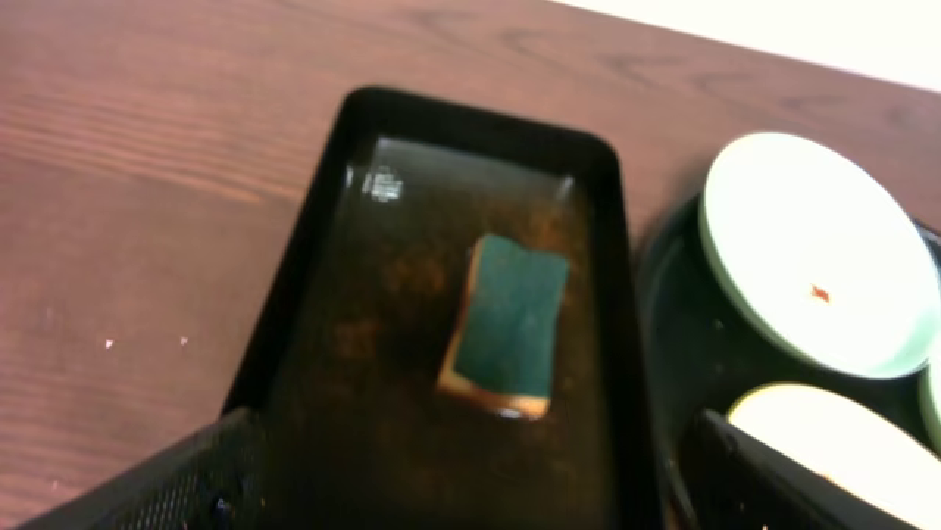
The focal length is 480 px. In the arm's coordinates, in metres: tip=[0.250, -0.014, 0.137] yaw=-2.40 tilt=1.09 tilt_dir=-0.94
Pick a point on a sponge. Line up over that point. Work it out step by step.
Sponge: pixel (497, 358)
Where the gripper would land: (403, 526)
Offset right in the image ≈ 0.036 m
Offset up in the image ≈ 0.070 m
Image right, in the arm's axes = (cos(yaw), sin(yaw)) = (cos(-2.40), sin(-2.40)) = (-0.737, -0.675)
Image up, in the arm's axes = (-sin(yaw), cos(yaw)) = (0.675, -0.737)
Move = offset right × image right + offset up × image up = 0.036 × (-0.737, -0.675) + 0.070 × (0.675, -0.737) = (0.021, -0.076) m
New position = tip + move = (0.250, -0.014) + (0.021, -0.076) = (0.271, -0.090) m
Length of the move = √(0.021² + (-0.076)²) = 0.079 m
Already lined up (within 0.02 m)? 0.079 ≥ 0.02, so no
